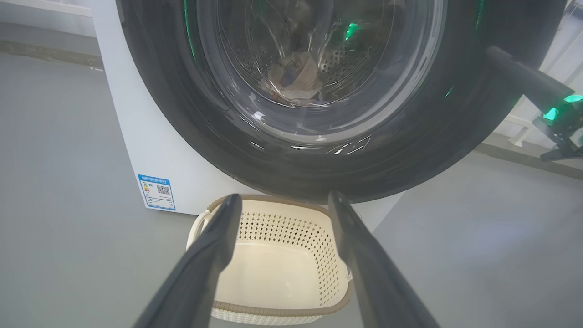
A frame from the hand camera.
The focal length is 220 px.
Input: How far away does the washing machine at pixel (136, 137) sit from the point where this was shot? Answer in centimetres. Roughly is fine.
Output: 39 cm
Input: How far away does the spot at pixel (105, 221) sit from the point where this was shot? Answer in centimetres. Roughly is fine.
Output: 49 cm
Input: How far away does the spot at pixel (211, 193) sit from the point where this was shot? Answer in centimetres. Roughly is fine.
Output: 48 cm
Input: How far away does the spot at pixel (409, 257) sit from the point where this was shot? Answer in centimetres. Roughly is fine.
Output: 59 cm
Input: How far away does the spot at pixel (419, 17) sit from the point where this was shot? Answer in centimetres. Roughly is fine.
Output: 28 cm
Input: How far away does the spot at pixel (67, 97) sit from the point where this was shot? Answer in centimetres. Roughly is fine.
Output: 79 cm
